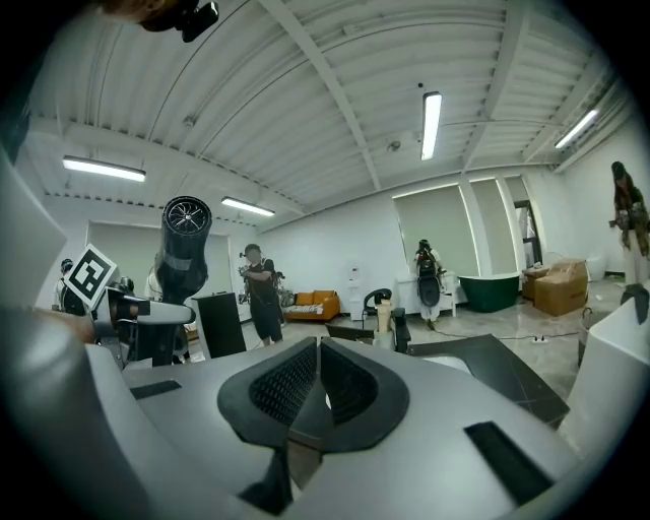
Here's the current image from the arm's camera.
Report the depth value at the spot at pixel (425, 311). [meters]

Approx. 2.162 meters

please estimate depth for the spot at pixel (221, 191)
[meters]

Approx. 2.369 meters

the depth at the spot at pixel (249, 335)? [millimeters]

Approx. 2751 millimeters

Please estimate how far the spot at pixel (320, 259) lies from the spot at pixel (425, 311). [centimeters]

Approx. 240.0 centimeters

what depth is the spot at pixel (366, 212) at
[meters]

Approx. 3.205 meters

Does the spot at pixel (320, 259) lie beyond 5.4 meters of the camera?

No

